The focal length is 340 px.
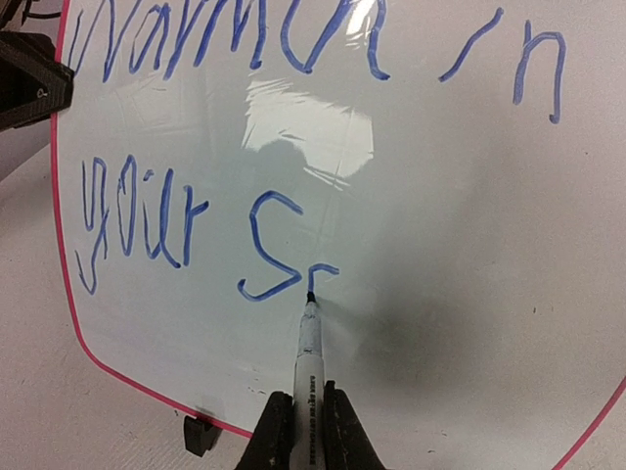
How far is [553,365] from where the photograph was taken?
0.12 m

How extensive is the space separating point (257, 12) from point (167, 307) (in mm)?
147

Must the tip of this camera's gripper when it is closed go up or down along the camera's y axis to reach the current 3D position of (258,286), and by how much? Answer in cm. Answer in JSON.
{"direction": "up", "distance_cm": 2.9}

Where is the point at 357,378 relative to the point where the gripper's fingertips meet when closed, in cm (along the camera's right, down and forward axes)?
(2.2, 1.5, 5.3)

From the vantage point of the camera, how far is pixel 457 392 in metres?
0.13

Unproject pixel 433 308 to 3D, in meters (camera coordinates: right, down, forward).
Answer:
(0.052, 0.029, 0.127)

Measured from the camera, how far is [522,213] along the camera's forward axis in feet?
0.35

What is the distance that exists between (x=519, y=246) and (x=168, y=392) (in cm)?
21.3

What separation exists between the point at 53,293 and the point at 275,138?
0.998ft

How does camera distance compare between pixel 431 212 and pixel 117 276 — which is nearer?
pixel 431 212

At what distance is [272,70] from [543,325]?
0.15 metres

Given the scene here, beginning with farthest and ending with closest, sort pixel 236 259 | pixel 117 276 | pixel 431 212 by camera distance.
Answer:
pixel 117 276 > pixel 236 259 > pixel 431 212

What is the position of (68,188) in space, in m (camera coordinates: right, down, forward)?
(-0.139, -0.028, 0.164)

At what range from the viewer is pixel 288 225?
133 millimetres

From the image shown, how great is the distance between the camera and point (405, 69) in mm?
104

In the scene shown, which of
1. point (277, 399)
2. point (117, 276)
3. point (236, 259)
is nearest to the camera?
point (277, 399)

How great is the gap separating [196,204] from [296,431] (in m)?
0.10

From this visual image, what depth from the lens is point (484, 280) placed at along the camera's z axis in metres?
0.12

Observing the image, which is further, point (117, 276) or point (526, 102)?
point (117, 276)

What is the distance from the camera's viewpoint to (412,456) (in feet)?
0.50

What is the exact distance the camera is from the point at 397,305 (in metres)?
0.13

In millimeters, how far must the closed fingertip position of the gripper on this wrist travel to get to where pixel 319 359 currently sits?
18

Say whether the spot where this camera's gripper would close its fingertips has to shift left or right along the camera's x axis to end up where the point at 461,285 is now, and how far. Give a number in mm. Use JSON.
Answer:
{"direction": "right", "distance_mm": 58}

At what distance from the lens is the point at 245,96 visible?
0.400 ft

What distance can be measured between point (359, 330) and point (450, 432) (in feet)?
0.26

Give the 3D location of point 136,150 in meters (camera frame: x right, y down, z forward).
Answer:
(-0.080, -0.041, 0.143)

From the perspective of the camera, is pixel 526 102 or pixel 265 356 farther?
pixel 265 356
